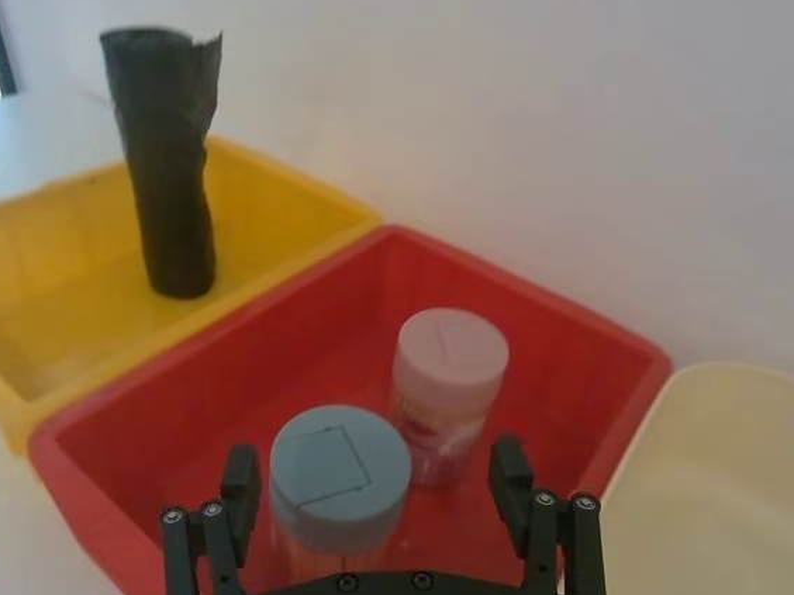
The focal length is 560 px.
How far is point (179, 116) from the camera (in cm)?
29.7
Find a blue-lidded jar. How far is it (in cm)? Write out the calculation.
Position in the image: (337, 480)
Endpoints: (271, 498), (407, 485)
Size in pixels = √((407 − 271)² + (498 − 485)²) = 137 px
Physical size ≈ 4.7 cm
Distance from the camera = focal length × physical size ÷ size in pixels = 560 × 4.7 ÷ 137 = 19.2 cm
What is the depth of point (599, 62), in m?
0.302
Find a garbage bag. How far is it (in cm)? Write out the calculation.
Position in the image: (172, 163)
Endpoints: (161, 28), (161, 294)
Size in pixels = 294 − 28 = 266 px
Physical size ≈ 16.2 cm
Distance from the camera = focal length × physical size ÷ size in pixels = 560 × 16.2 ÷ 266 = 34.1 cm
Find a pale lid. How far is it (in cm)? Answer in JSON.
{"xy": [449, 363], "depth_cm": 23.9}
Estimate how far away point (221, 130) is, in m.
0.502
